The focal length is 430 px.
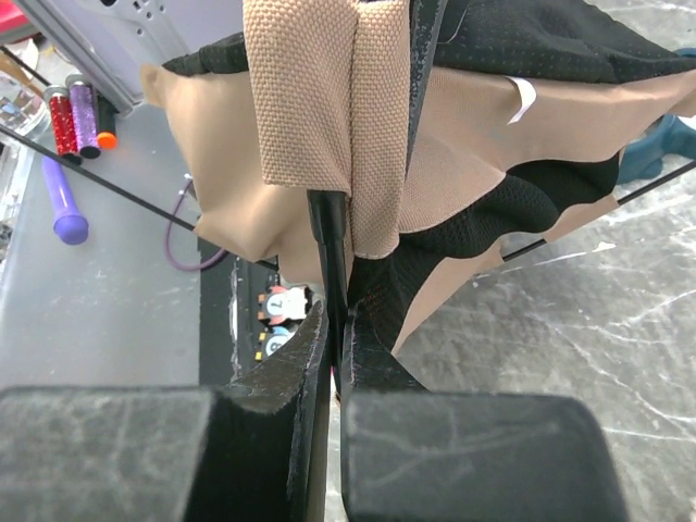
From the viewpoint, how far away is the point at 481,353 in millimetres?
501

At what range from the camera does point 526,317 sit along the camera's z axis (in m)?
0.507

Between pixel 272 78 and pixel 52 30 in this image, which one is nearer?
pixel 272 78

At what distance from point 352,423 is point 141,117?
941 mm

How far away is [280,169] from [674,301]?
0.548 metres

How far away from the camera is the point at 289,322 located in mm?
559

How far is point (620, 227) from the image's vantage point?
0.528 m

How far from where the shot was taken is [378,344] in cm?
10.4

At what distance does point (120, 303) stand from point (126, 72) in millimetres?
468

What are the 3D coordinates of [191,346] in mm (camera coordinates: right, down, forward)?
(-225, 120, 585)

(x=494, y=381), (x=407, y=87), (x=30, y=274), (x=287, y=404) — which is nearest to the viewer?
(x=287, y=404)

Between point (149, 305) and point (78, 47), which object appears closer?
point (149, 305)

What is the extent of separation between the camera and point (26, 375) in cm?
63.0

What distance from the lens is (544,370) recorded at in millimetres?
479

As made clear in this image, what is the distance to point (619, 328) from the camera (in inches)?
18.93

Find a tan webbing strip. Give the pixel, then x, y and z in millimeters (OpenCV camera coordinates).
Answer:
(326, 109), at (-6, -29, 82)

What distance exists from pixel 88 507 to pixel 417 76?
0.291ft

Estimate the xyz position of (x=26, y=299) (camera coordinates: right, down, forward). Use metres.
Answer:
(-0.541, 0.067, 0.695)
